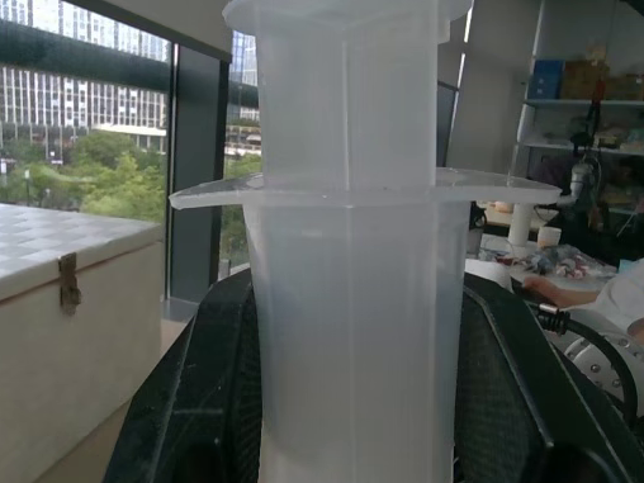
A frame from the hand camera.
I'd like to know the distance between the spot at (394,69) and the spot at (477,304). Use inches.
Estimated: 1.5 in.
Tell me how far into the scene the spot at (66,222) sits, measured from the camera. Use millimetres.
About 506 mm from the camera.
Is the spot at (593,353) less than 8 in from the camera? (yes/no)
no
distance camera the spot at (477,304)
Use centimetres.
Roughly 7.8 cm.
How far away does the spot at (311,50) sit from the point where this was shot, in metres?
I'd say 0.074 m.
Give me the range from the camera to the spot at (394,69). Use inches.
Around 2.9 in.
